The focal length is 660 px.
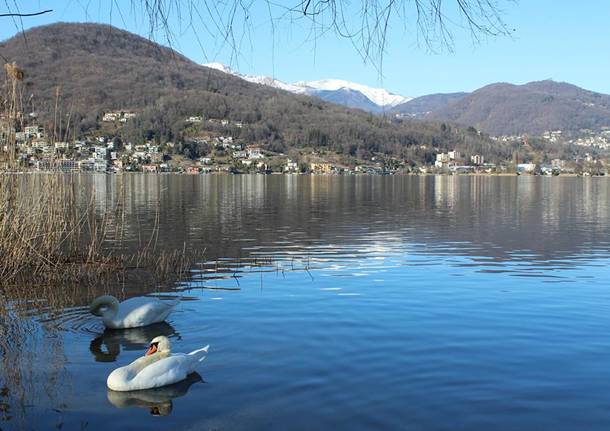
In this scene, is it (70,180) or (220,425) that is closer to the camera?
(220,425)

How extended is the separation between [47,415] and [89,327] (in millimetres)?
5442

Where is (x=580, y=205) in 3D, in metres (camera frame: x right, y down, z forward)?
(28.20, -1.02, 67.88)

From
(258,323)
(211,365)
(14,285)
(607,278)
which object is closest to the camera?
(211,365)

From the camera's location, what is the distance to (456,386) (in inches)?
431

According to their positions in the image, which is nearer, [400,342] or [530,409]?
[530,409]

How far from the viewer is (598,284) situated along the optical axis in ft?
70.9

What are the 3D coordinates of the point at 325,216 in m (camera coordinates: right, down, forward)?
(1.55, 0.08, 50.28)

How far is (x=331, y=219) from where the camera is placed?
157 ft

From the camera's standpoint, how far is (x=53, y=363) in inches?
470

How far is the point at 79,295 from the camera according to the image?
1822cm

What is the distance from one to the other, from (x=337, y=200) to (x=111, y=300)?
58.6 meters

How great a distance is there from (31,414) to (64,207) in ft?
32.7

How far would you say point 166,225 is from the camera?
41406 mm

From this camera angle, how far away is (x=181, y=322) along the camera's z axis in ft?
50.6

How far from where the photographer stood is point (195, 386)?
10.9 metres

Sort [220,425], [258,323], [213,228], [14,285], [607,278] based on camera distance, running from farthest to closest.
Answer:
[213,228], [607,278], [14,285], [258,323], [220,425]

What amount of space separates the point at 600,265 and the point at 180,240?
19791 millimetres

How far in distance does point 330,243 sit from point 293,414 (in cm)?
2369

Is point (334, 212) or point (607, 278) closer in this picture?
point (607, 278)

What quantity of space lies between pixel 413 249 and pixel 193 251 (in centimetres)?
1013

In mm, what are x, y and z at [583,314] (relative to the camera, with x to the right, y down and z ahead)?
(7067, 2512, 16828)

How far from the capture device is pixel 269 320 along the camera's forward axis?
15.7 m
